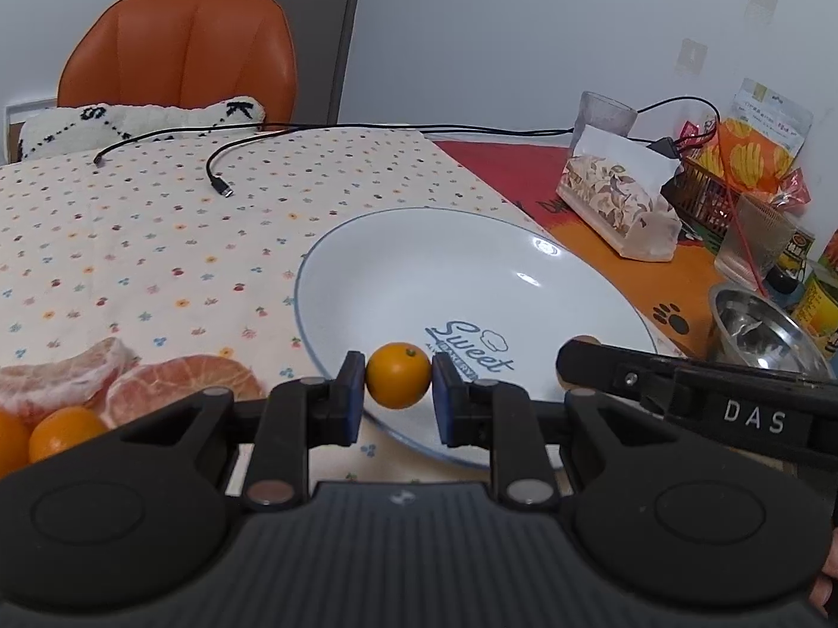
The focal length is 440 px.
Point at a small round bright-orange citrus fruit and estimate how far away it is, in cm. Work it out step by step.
Location: (399, 375)
Endpoints: (398, 342), (398, 410)
Span in the image = 410 - 342 = 68 px
Physical span ≈ 2.3 cm
Distance = focal length · physical span / span in the image = 440 · 2.3 / 68 = 14.9 cm
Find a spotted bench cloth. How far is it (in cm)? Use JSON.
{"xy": [109, 229], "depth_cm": 27.9}
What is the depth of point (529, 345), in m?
0.259
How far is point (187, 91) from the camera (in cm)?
73.6
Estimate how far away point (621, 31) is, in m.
0.739
